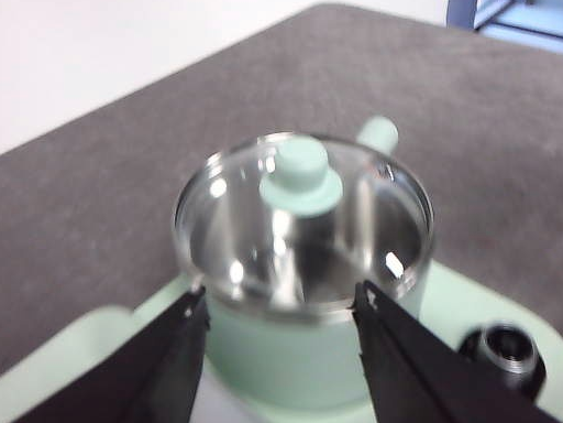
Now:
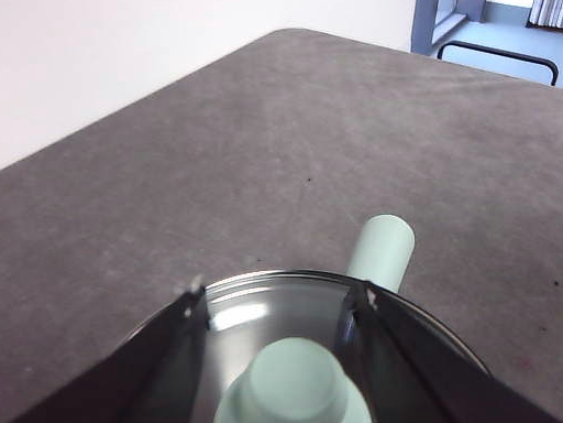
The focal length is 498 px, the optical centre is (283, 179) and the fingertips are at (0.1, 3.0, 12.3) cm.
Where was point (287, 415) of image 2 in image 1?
[299, 166]
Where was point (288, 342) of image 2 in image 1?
[301, 143]
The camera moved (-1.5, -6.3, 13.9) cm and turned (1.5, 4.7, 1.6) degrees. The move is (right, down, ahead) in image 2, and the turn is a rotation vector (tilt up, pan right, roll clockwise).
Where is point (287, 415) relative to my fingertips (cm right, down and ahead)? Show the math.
In image 1: (299, 166)
Lens distortion: small
Without the rotation = (299, 166) rotated by (-1.5, -4.7, -1.6) degrees = (258, 179)
Parallax in y = 179 - 415 = -236 px
Pixels from centre = 179 - 179 = 0 px
Depth = (focal length × move down - pixels from centre × move ahead) / parallax = (498 × (-6.3) - 0 × 13.9) / (-236) = (-3137.4 - 0) / (-236) = -3137.4 / (-236) = 13.3 cm
Right of the camera = (x - centre x) × depth / focal length = (287 - 283) × 13.3 / 498 = 0.1 cm
Down from the camera = (y - centre y) × depth / focal length = (415 - 179) × 13.3 / 498 = 6.3 cm
From the fingertips = (right, down, depth) - fingertips = (0.1, 6.3, 13.3) - (0.1, 3.0, 12.3) = (0.0, 3.3, 1.0) cm
Is that point where the fingertips would close? no
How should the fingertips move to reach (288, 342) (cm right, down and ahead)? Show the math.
In image 1: (301, 143)
Lens distortion: small
Without the rotation = (301, 143) rotated by (-1.5, -4.7, -1.6) degrees = (259, 156)
Parallax in y = 156 - 342 = -186 px
Pixels from centre = 156 - 179 = -23 px
Depth = (focal length × move down - pixels from centre × move ahead) / parallax = (498 × (-6.3) - (-23) × 13.9) / (-186) = (-3137.4 - (-319.7)) / (-186) = -2817.7 / (-186) = 15.1 cm
Right of the camera = (x - centre x) × depth / focal length = (288 - 283) × 15.1 / 498 = 0.2 cm
Down from the camera = (y - centre y) × depth / focal length = (342 - 179) × 15.1 / 498 = 4.9 cm
From the fingertips = (right, down, depth) - fingertips = (0.2, 4.9, 15.1) - (0.1, 3.0, 12.3) = (0.1, 1.9, 2.8) cm
Is that point where the fingertips would close? no
